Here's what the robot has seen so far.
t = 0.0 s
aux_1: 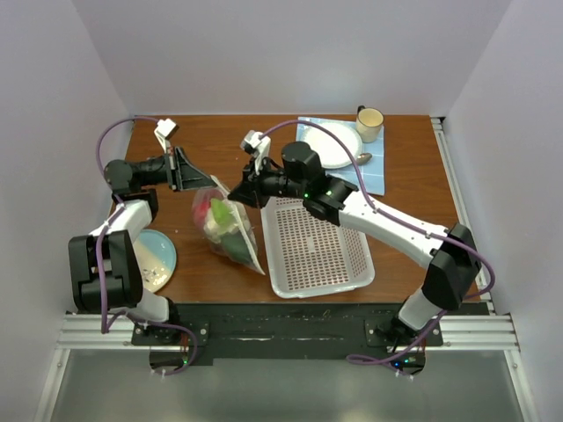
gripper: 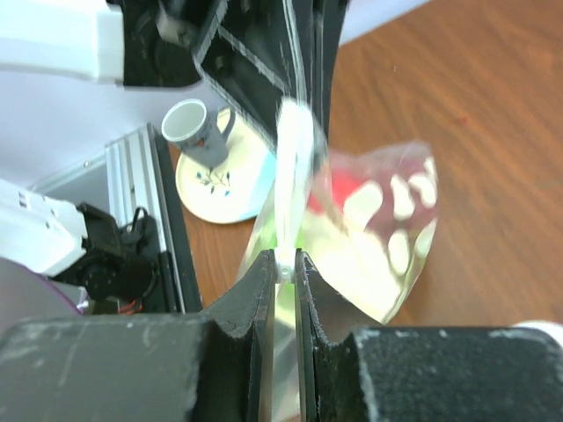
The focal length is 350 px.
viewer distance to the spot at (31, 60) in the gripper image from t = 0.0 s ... 20.5 centimeters
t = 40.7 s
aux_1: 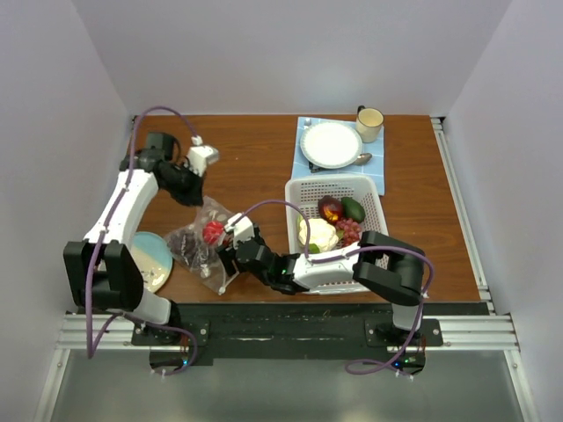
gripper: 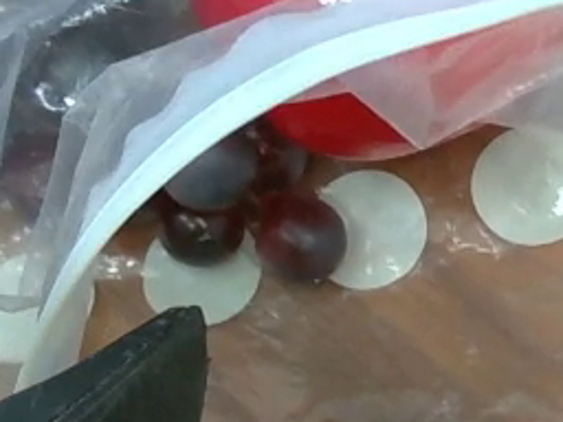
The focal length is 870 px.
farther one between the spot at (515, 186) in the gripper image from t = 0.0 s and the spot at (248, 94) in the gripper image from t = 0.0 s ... the spot at (515, 186) in the gripper image from t = 0.0 s
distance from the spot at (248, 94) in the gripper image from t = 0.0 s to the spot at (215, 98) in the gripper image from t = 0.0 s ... 47.8 centimeters
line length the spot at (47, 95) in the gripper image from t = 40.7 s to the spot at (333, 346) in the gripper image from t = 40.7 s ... 8.3 centimeters
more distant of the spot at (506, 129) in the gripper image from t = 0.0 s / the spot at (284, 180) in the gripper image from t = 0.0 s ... the spot at (506, 129) in the gripper image from t = 0.0 s
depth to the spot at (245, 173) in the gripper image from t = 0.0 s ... 50.9 centimeters
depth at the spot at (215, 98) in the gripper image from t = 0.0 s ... 60.5 centimeters
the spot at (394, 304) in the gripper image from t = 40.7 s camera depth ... 20.2 centimeters
